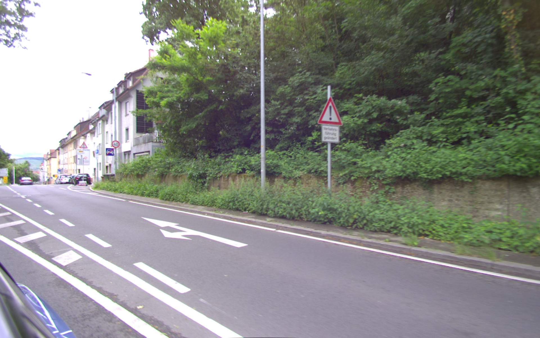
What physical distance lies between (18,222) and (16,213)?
95.9 inches

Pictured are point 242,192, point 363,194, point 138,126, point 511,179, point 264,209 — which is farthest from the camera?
point 138,126

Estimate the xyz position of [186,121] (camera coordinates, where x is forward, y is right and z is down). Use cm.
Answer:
(1544, -434, -251)

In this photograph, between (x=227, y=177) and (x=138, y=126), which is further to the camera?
(x=138, y=126)

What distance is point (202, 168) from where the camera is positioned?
1358 cm

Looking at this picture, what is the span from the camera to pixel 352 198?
6808mm

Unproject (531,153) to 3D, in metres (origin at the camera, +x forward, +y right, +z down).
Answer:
(5.33, 5.05, -0.28)

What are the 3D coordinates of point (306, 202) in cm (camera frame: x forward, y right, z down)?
(795, 114, 96)

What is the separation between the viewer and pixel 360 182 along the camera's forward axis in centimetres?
772

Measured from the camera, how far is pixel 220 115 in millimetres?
15281

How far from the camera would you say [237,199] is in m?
9.54

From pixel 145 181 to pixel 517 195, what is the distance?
56.1 feet

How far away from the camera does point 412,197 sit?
22.1 feet

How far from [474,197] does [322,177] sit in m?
3.78

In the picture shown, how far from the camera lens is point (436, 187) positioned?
6.49m

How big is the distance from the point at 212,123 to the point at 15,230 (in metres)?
10.8

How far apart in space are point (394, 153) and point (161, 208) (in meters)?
8.73

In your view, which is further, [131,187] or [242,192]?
[131,187]

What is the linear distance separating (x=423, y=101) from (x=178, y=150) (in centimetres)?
1582

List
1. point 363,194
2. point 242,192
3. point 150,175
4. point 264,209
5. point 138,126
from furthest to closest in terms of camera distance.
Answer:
point 138,126, point 150,175, point 242,192, point 264,209, point 363,194

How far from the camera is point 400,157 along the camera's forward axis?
23.1ft

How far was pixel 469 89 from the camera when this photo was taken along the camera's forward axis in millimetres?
7556

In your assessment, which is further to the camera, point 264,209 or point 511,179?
point 264,209
